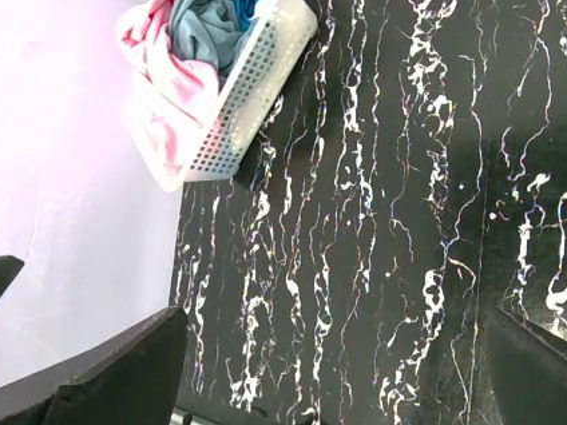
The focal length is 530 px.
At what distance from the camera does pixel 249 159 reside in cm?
81.7

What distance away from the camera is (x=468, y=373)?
18.67 inches

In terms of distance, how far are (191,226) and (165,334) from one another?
787 mm

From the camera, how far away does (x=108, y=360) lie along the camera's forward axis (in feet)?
0.346

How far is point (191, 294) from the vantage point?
87.1 cm

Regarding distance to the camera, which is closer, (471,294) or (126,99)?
(471,294)

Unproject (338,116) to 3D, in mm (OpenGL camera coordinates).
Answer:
(73, 123, -683)

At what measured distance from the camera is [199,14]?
721mm

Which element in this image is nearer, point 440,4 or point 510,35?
point 510,35

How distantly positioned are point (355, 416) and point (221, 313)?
0.976ft

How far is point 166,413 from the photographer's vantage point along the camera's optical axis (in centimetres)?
13.3

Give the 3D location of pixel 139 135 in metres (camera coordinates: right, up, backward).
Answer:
(-0.224, 0.120, -0.865)

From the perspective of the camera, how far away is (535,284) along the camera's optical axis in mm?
443

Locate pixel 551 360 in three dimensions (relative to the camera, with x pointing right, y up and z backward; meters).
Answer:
(0.053, -0.029, -0.096)

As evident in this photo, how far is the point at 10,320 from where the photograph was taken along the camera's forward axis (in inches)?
32.26

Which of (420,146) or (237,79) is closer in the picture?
(420,146)

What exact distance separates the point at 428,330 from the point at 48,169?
0.649 meters

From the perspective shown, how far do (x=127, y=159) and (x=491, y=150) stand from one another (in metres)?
0.650

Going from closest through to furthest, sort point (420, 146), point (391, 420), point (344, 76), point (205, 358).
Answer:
1. point (391, 420)
2. point (420, 146)
3. point (344, 76)
4. point (205, 358)

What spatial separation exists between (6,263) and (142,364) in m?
0.352

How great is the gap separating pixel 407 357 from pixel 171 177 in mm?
440

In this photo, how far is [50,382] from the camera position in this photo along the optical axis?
0.309ft

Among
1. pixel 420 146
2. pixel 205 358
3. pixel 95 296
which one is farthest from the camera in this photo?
pixel 95 296
